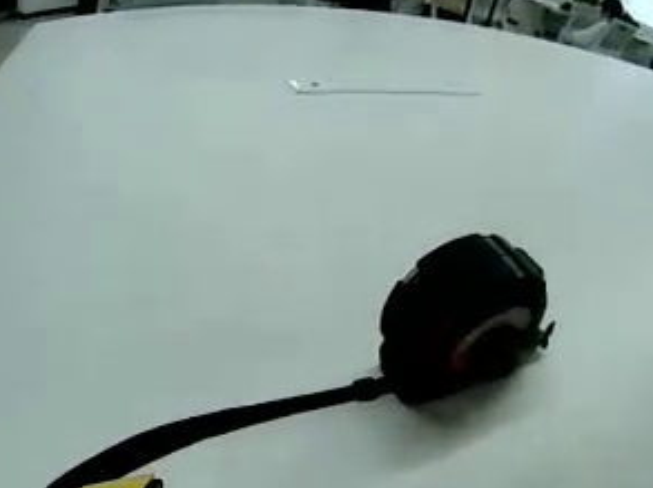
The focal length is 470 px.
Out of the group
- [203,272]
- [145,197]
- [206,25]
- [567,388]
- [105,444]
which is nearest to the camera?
[105,444]

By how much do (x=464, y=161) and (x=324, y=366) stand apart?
1.020 feet

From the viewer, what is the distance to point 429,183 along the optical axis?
43.0cm

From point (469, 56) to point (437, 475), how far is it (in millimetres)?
875

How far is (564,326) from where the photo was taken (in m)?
0.295

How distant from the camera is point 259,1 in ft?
3.741

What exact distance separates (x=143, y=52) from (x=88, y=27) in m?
0.260

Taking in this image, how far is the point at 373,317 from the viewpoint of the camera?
290 millimetres

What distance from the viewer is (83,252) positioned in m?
0.307

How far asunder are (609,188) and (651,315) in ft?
0.758

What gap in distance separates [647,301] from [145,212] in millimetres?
412

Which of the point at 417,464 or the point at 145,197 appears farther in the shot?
the point at 145,197

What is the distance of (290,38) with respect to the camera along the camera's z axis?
0.789 meters

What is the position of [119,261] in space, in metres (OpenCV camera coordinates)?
(-0.144, 0.011, 0.304)

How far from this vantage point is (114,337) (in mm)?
255

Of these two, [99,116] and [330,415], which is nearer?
[330,415]

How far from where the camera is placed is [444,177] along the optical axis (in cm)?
44.7

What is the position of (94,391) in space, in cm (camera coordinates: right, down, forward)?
(-12.9, 7.5, 22.5)

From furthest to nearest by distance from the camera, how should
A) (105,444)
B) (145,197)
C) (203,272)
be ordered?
(145,197) → (203,272) → (105,444)

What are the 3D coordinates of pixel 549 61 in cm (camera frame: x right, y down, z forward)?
(54.6, -47.9, 104.7)

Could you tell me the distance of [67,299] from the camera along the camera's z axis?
27.2 centimetres

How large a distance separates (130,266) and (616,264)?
39.5cm

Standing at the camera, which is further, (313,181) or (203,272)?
(313,181)
